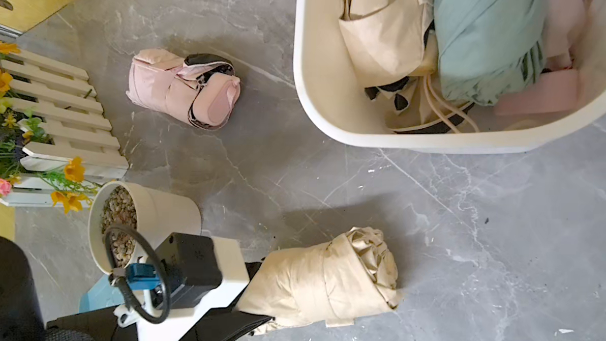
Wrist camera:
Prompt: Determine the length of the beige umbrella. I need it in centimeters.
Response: 13.6

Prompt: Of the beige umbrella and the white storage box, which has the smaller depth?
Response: white storage box

